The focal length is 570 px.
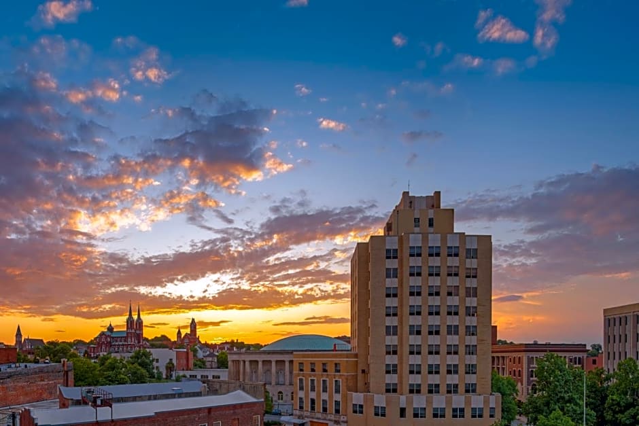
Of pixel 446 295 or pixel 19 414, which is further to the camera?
pixel 446 295

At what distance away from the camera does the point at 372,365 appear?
246 ft

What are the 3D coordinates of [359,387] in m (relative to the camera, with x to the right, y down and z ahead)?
(5.57, 24.06, 78.69)

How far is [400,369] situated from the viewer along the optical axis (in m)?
74.1

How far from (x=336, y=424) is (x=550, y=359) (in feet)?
96.9

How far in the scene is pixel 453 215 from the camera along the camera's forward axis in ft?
260

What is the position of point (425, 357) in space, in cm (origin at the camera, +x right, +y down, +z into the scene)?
(1377, 1865, 7394)

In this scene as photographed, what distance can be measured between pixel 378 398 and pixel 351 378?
6.24 meters

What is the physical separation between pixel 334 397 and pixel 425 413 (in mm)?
13686

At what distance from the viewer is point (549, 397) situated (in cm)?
6694

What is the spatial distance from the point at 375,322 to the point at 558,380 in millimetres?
22901

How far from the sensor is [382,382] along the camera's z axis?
7431 centimetres

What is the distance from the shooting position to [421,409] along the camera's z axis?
72375 millimetres

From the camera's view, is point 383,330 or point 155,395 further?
point 383,330

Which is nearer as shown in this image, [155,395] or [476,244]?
[155,395]

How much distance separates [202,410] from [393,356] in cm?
2670

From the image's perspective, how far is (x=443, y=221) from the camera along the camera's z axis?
78625mm

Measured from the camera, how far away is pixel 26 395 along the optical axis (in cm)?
7931

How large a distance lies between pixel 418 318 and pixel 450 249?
10169mm

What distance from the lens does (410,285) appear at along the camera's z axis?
247 feet

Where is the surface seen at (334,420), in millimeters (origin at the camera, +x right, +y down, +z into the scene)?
(2103, 28602, 78562)
